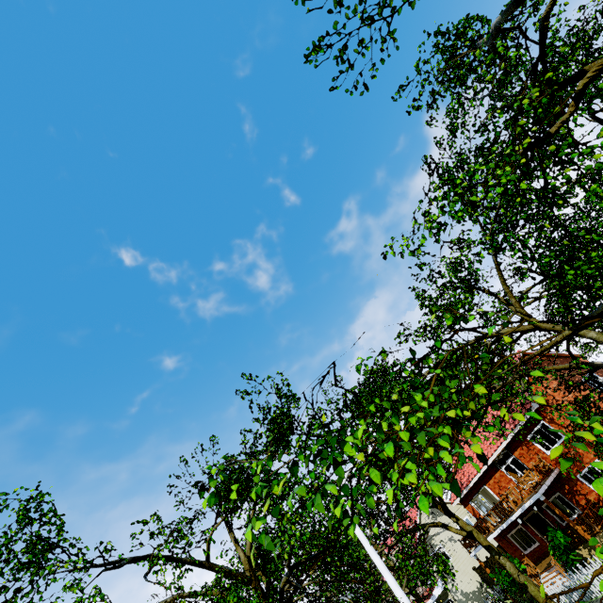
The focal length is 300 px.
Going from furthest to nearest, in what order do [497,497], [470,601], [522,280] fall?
[470,601] → [497,497] → [522,280]

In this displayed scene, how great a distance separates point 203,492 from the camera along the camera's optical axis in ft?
11.2

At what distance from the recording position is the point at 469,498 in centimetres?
2614

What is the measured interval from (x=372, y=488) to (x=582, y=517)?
78.8 feet

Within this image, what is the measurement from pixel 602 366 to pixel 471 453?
62.0ft

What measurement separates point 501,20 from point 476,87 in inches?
52.3

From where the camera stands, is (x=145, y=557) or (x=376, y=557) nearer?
(x=376, y=557)

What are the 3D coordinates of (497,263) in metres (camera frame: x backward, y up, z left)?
(-14.06, 1.78, -9.12)

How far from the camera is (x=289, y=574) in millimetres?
10844

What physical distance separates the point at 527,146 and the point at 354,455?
6.56 metres

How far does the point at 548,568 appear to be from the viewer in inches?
776

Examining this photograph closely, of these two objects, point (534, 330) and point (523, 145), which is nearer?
point (523, 145)

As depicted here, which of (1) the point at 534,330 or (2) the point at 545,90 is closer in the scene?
(2) the point at 545,90

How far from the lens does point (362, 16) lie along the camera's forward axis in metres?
6.25

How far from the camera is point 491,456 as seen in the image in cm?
2291

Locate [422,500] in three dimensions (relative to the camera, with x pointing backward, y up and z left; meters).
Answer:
(-2.26, -1.49, -0.91)

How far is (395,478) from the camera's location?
11.0 feet

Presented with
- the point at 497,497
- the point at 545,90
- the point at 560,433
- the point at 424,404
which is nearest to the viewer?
the point at 424,404

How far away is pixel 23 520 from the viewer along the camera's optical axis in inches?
323

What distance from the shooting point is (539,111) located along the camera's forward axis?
6.02m

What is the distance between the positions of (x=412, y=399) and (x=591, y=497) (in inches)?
989

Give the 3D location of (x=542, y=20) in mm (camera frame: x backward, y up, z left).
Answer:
(-5531, 5160, -4416)

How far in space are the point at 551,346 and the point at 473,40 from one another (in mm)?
11588
